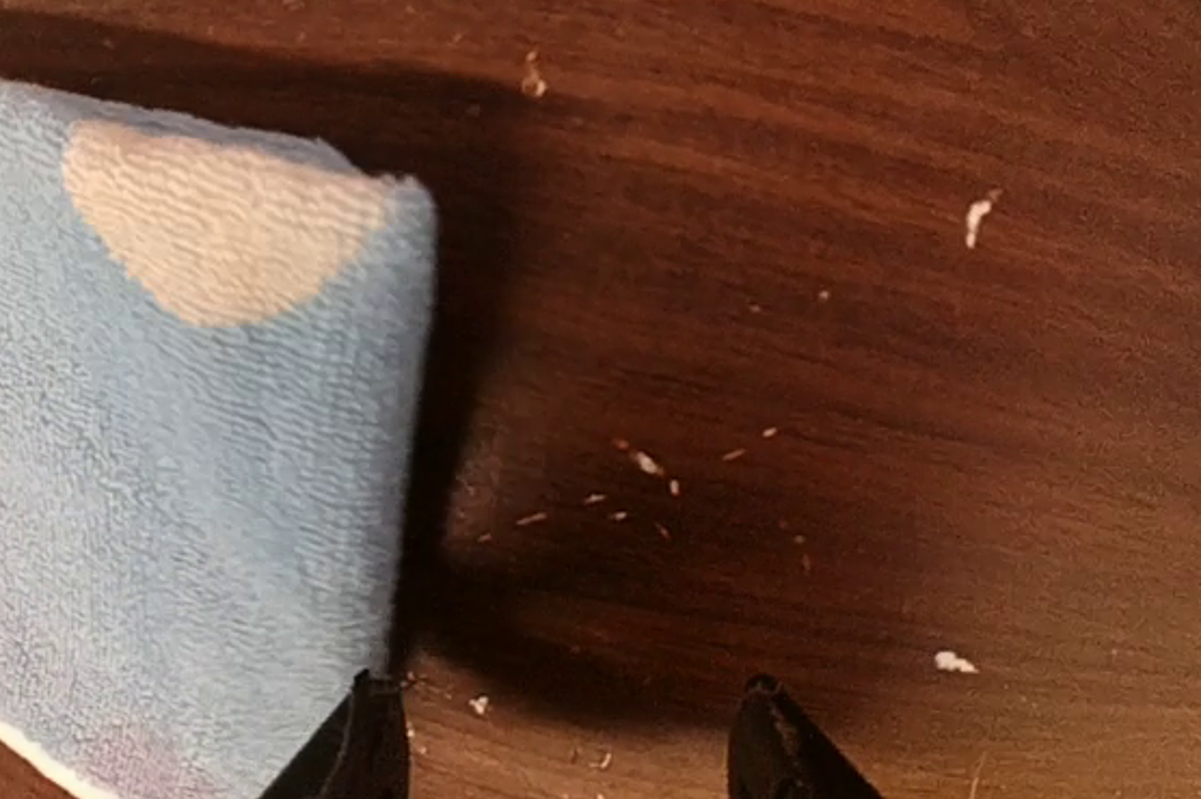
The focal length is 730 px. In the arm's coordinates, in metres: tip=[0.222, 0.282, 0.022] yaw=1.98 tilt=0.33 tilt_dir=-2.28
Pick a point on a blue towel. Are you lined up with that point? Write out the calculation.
Blue towel: at (141, 327)
Spot straight below the gripper: (575, 672)
Offset right in the image: about -0.058 m
Offset up in the image: about 0.055 m
Image right, in the arm's axes = (cos(yaw), sin(yaw)) = (cos(1.98), sin(1.98)) = (-0.398, 0.917)
Image up, in the arm's axes = (-sin(yaw), cos(yaw)) = (-0.917, -0.398)
Move = offset right * image right + offset up * image up = -0.058 * (-0.398, 0.917) + 0.055 * (-0.917, -0.398) = (-0.027, -0.075) m
Goal = tip + move = (0.222, 0.282) + (-0.027, -0.075) = (0.195, 0.207) m
Distance to move = sqrt((-0.027)^2 + (-0.075)^2) = 0.080 m
Lined up (within 0.02 m)? 0.080 >= 0.02, so no
